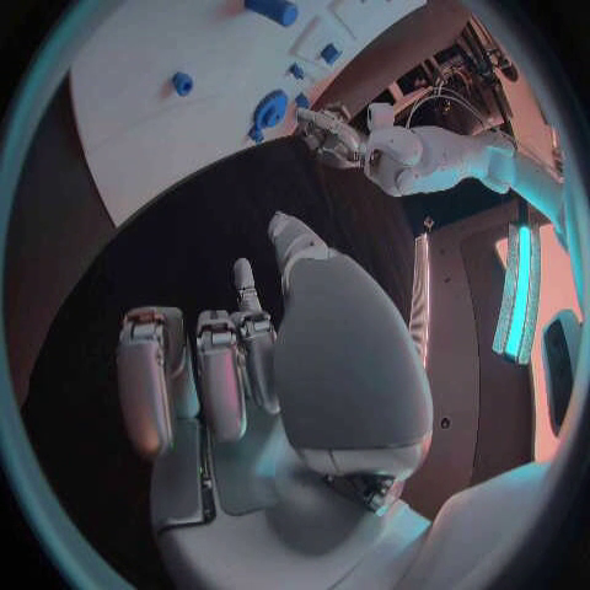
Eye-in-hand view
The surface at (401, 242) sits 1630 mm from the camera.
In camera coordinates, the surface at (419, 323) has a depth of 1381 mm.
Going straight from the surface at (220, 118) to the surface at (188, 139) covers 44 mm.
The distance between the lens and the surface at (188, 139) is 136 mm.
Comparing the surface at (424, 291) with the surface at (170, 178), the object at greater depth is the surface at (424, 291).
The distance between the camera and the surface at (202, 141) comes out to 158 mm.
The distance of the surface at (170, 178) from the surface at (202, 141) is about 56 mm.
